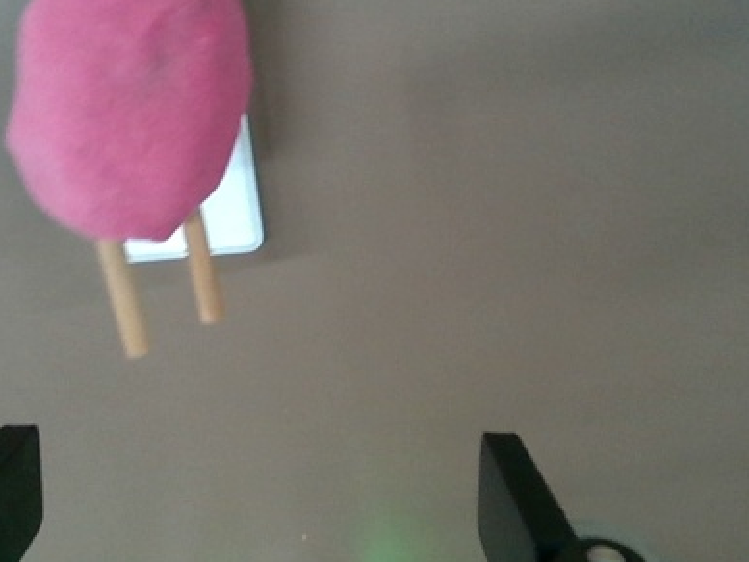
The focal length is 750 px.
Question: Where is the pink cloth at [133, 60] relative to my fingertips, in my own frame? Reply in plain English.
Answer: It's 7.5 cm to the left, 10.9 cm up and 21.0 cm forward.

